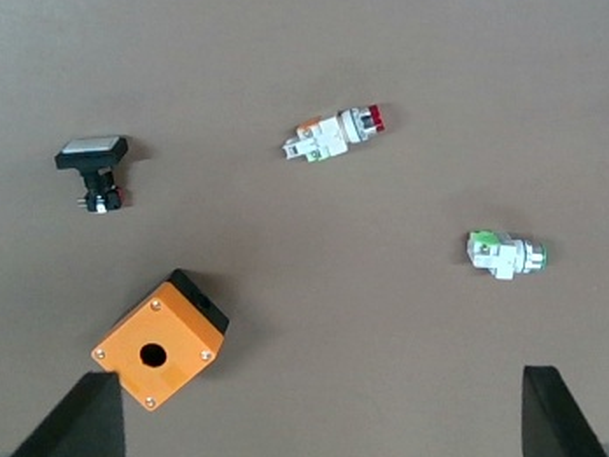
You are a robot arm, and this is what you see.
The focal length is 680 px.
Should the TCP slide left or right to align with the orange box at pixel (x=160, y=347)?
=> Left.
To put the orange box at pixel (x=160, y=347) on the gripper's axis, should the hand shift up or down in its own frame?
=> Down.
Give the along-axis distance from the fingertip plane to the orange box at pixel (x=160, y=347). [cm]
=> 38.6cm.
